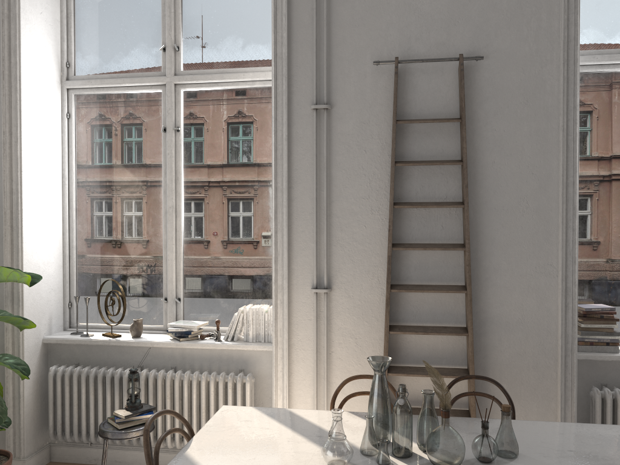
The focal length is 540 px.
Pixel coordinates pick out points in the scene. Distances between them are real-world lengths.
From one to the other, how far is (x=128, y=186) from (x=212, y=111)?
0.88m

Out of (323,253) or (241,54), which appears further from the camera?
(241,54)

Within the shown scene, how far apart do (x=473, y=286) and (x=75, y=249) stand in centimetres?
301

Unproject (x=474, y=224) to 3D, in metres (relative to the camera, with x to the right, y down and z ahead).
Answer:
(1.01, -0.07, 3.29)

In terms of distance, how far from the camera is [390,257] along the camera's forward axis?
327cm

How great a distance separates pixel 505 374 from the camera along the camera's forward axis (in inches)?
129

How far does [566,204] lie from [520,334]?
0.83m

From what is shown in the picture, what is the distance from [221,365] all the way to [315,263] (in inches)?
42.9

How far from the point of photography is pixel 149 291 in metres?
4.16

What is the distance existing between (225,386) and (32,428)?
1448 mm

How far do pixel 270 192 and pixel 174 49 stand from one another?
131cm

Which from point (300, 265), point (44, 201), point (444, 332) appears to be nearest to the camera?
point (444, 332)

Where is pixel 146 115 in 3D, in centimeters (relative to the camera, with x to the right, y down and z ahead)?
(-126, -93, 414)

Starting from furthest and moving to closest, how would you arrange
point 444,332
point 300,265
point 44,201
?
point 44,201, point 300,265, point 444,332

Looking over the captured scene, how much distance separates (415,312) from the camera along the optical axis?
3.36 meters

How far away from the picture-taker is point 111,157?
419 cm

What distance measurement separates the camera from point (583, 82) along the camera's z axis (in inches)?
144

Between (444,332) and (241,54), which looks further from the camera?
(241,54)

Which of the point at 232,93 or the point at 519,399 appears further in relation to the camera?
the point at 232,93

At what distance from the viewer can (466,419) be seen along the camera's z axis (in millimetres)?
2726

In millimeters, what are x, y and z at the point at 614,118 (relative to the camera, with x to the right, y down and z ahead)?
(2060, -800, 3635)

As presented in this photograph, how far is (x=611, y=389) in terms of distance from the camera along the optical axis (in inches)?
136

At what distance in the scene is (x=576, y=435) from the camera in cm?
252
